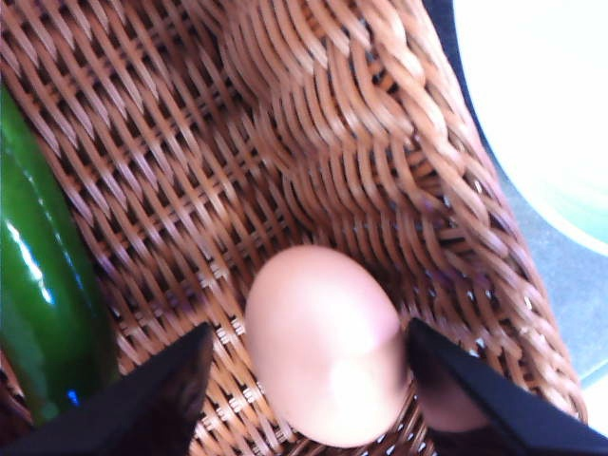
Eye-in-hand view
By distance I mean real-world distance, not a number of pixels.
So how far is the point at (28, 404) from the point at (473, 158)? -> 12.2 cm
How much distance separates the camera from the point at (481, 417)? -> 7.9 cm
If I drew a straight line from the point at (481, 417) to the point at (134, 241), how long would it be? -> 10.2 cm
